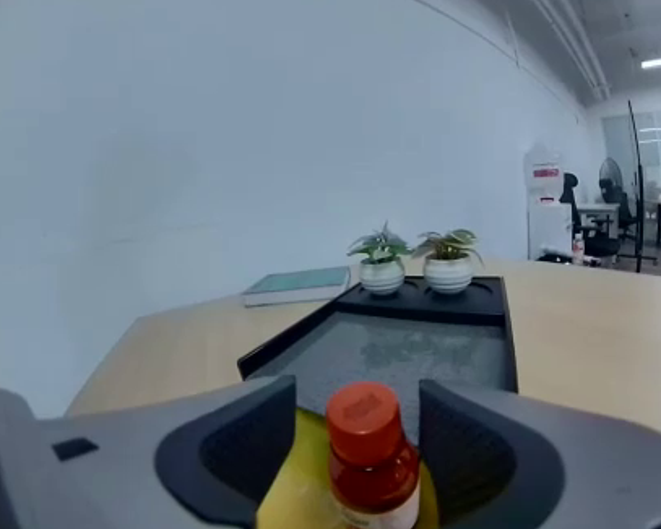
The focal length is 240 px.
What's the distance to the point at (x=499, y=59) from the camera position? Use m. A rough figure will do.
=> Around 1.33m.
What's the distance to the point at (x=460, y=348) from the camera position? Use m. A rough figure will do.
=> Around 0.19m.
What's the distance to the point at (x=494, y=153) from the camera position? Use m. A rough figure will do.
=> Around 1.31m.
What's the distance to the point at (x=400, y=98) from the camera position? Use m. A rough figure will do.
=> Around 0.95m.
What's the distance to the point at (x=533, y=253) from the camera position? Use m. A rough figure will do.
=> Around 1.61m.
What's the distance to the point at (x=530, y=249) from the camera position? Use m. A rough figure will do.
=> Around 1.63m.
